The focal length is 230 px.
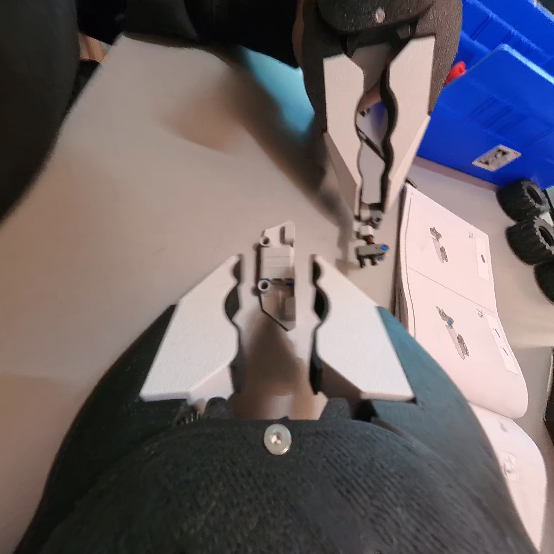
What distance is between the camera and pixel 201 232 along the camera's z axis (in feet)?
0.510

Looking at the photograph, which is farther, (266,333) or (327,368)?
(266,333)

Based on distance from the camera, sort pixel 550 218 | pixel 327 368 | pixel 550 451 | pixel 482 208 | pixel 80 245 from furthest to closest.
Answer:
1. pixel 550 218
2. pixel 482 208
3. pixel 550 451
4. pixel 80 245
5. pixel 327 368

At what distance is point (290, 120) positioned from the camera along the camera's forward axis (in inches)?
8.75

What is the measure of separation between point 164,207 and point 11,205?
0.074 meters

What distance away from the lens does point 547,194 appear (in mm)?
386

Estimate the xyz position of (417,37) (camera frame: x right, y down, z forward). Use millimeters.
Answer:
(85, -145, 141)

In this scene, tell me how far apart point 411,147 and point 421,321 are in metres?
0.126

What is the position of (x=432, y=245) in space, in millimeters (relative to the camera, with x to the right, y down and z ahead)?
(155, -31, 233)

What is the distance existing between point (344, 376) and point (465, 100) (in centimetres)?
28.3

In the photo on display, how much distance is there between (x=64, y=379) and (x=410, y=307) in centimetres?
21.7

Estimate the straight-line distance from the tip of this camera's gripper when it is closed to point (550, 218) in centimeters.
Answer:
47.8

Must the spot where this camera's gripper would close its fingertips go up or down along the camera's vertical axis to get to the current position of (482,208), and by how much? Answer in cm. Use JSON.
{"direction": "up", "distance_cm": 7.3}

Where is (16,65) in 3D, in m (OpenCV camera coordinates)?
(-0.129, -0.105, 0.115)

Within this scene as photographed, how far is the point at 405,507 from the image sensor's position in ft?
0.134

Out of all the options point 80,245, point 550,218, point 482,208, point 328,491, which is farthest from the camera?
point 550,218

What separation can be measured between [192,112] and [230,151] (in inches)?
1.68

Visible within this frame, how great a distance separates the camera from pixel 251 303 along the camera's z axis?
0.500 ft

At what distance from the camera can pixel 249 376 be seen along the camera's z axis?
0.137 metres

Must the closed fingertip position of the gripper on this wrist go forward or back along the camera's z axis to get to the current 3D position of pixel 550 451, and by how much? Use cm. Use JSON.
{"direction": "forward", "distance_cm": 4.8}

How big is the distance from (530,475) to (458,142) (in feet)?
1.001

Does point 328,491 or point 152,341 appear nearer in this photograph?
point 328,491

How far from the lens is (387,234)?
0.718ft

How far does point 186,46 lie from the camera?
205mm

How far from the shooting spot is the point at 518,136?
0.248 metres

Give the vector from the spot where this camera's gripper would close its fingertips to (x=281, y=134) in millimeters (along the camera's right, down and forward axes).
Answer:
(4, -116, 60)

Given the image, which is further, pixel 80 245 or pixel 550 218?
pixel 550 218
